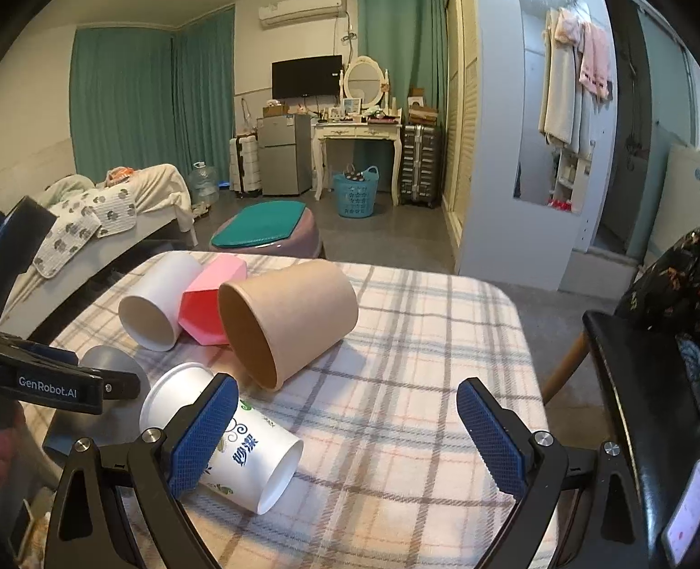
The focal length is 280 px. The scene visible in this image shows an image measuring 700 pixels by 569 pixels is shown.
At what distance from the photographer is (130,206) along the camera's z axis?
43.00 inches

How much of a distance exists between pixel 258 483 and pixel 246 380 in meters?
0.122

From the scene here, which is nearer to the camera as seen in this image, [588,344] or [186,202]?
[588,344]

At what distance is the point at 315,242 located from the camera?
26.96 inches

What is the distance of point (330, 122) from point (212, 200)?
144.6cm

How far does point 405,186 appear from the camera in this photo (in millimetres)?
2278

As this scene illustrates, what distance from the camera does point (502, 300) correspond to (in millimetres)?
304

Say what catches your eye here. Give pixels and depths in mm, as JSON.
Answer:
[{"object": "printed paper cup", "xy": [240, 443], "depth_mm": 114}]

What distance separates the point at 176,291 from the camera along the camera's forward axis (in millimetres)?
238

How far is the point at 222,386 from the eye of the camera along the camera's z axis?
9.1cm

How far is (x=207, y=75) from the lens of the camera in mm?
2400

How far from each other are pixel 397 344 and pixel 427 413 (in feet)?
0.252

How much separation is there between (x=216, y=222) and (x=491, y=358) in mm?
2335

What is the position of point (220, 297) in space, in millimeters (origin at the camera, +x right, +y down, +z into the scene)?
(-102, 9, 206)

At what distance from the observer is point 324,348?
21.3 centimetres

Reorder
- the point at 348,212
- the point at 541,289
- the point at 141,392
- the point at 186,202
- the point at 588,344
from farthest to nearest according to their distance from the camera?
the point at 348,212 → the point at 186,202 → the point at 541,289 → the point at 588,344 → the point at 141,392

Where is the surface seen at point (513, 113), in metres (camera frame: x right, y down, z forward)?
(0.684, -0.726, 0.873)

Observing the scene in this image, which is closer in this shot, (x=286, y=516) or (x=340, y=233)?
(x=286, y=516)
